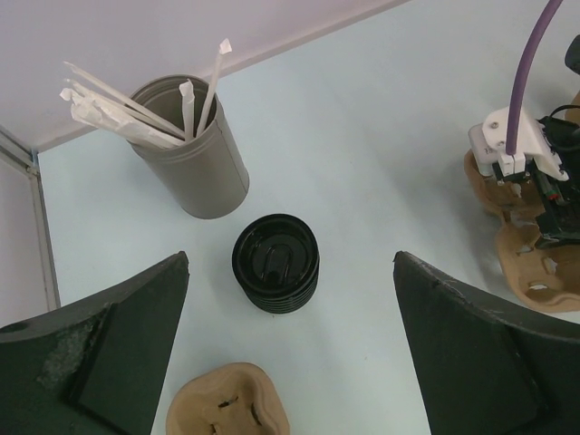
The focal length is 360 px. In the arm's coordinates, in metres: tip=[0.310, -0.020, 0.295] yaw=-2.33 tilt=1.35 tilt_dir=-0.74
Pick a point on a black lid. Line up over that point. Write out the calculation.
Black lid: at (275, 258)
Where the gripper would land: (321, 346)
Offset right in the picture ~ -0.041 m
Offset up in the picture ~ 0.078 m
Picture right, in the arm's axes = (cos(yaw), sin(yaw)) = (cos(-2.33), sin(-2.33)) = (-0.688, -0.725)
Picture up, in the arm's axes = (-sin(yaw), cos(yaw)) = (0.725, -0.688)
Move = offset right * picture right + offset up * picture up = -0.041 * (-0.688, -0.725) + 0.078 * (0.725, -0.688) = (0.085, -0.024) m
New position = tip + move = (0.310, -0.020) + (0.085, -0.024) = (0.395, -0.044) m
Length of the move = sqrt(0.085**2 + (-0.024)**2) = 0.088 m
Lined up before moving (within 0.02 m)? 0.088 >= 0.02, so no
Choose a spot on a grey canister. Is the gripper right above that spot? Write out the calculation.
Grey canister: at (204, 174)
Where the gripper would land: (321, 346)
Offset right in the picture ~ -0.119 m
Offset up in the picture ~ 0.173 m
Picture right, in the arm's axes = (cos(yaw), sin(yaw)) = (cos(-2.33), sin(-2.33)) = (-0.688, -0.725)
Picture up, in the arm's axes = (-sin(yaw), cos(yaw)) = (0.725, -0.688)
Move = offset right * picture right + offset up * picture up = -0.119 * (-0.688, -0.725) + 0.173 * (0.725, -0.688) = (0.207, -0.033) m
New position = tip + move = (0.310, -0.020) + (0.207, -0.033) = (0.517, -0.053) m
Length of the move = sqrt(0.207**2 + (-0.033)**2) = 0.210 m
Lined up (within 0.02 m)? 0.210 >= 0.02, so no
